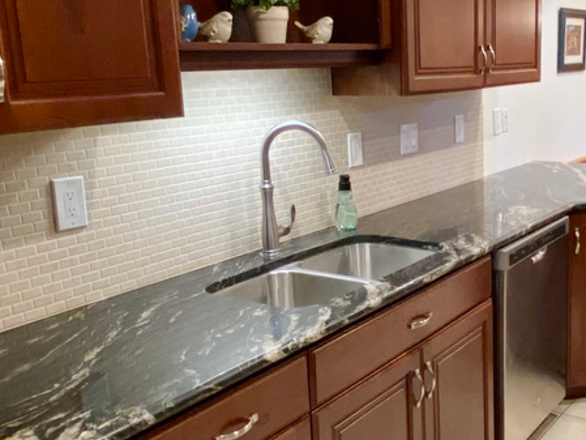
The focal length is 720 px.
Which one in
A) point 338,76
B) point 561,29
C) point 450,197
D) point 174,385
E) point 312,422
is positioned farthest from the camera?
point 561,29

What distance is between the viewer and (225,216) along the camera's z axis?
7.00ft

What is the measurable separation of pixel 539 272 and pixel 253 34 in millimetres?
1240

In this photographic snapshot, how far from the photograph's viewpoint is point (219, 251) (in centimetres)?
213

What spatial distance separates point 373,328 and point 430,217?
899 millimetres

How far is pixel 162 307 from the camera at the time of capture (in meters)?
1.78

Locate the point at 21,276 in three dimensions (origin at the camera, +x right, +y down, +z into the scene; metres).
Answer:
(-0.58, 0.12, 1.71)

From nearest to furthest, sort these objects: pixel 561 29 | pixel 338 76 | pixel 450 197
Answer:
pixel 338 76, pixel 450 197, pixel 561 29

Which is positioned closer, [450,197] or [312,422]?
[312,422]

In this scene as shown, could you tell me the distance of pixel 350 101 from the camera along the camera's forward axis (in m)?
2.46

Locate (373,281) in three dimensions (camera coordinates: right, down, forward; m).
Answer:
(0.21, 0.15, 1.80)

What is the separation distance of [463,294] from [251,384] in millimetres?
846

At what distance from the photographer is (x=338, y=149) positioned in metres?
2.45

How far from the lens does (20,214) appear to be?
171cm

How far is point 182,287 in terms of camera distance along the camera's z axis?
1.93m

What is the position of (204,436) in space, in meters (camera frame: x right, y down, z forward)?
(-0.15, 0.39, 1.34)

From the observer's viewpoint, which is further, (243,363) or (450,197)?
(450,197)

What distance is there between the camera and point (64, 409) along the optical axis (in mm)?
1286

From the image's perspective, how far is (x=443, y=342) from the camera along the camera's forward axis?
195cm

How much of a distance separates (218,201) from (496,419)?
3.76ft

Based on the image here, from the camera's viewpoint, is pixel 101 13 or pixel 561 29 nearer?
pixel 101 13

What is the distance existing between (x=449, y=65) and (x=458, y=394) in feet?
3.60

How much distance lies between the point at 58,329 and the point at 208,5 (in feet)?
3.00
